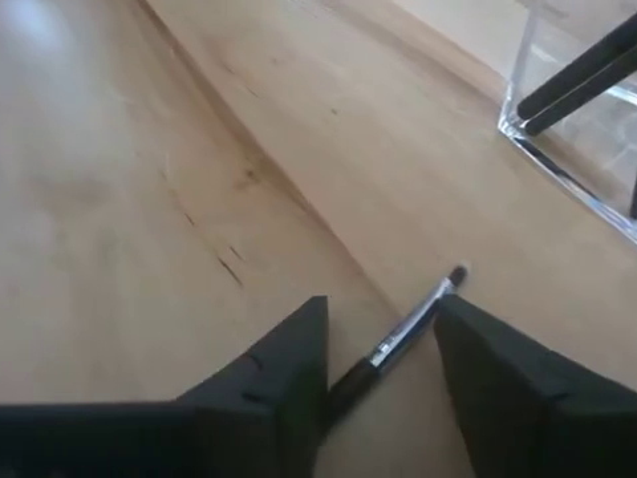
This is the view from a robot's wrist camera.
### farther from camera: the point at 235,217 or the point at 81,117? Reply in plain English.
The point at 81,117 is farther.

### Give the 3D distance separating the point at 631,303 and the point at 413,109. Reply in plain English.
Somewhere around 8.0 centimetres.

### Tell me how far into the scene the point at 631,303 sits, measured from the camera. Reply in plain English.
It's 9.5 centimetres away.

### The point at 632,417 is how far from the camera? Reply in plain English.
Close to 4.3 centimetres.

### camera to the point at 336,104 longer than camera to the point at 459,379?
yep

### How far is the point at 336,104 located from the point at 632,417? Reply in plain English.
Just about 11.4 centimetres.

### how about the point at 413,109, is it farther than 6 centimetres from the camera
yep

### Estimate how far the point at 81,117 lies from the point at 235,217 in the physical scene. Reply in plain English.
Somewhere around 6.8 centimetres.

